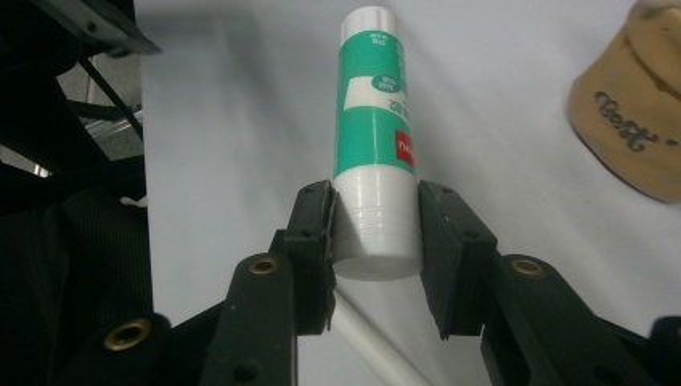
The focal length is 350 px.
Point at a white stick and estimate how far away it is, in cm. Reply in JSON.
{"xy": [391, 365], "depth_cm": 14.6}
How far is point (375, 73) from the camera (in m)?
0.096
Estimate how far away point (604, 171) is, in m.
0.177
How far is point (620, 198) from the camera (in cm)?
16.9
